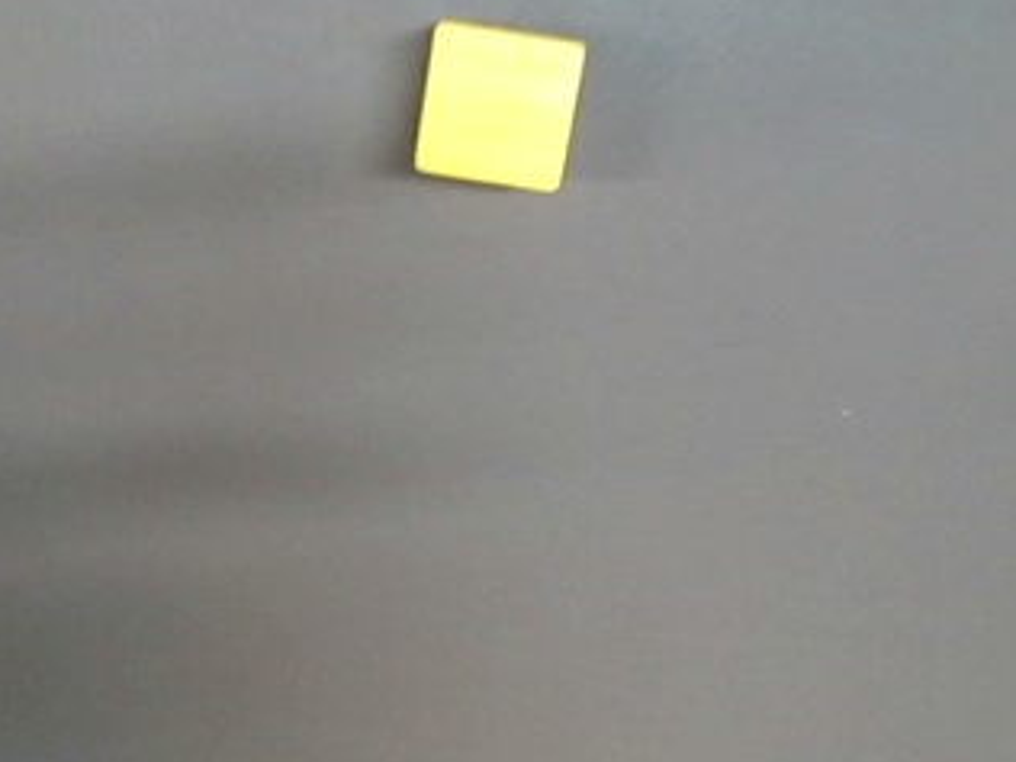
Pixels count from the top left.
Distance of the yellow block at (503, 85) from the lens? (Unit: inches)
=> Approximately 16.3in
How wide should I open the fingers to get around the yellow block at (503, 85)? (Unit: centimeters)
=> Approximately 4.9cm
